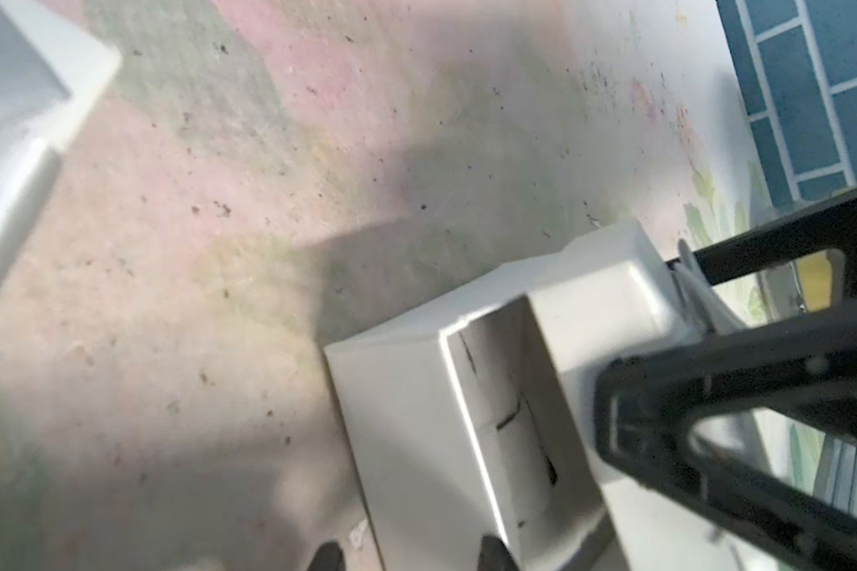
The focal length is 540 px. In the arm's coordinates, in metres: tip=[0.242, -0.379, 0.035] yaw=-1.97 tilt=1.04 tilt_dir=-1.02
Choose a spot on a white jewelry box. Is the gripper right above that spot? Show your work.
White jewelry box: pixel (390, 475)
Where the gripper would land: (344, 532)
Offset right in the picture: about 0.005 m
Offset up in the picture: about 0.010 m
Picture right, in the arm's axes = (cos(yaw), sin(yaw)) = (cos(-1.97), sin(-1.97)) = (-0.389, -0.921)
Picture up, in the arm's axes = (-sin(yaw), cos(yaw)) = (0.921, -0.389)
Move = offset right * picture right + offset up * picture up = 0.005 * (-0.389, -0.921) + 0.010 * (0.921, -0.389) = (0.007, -0.008) m
Target = tip + move = (0.242, -0.379) + (0.007, -0.008) = (0.249, -0.387) m
Distance to move = sqrt(0.007^2 + (-0.008)^2) = 0.011 m
Lined up (within 0.02 m)? 0.011 < 0.02, so yes
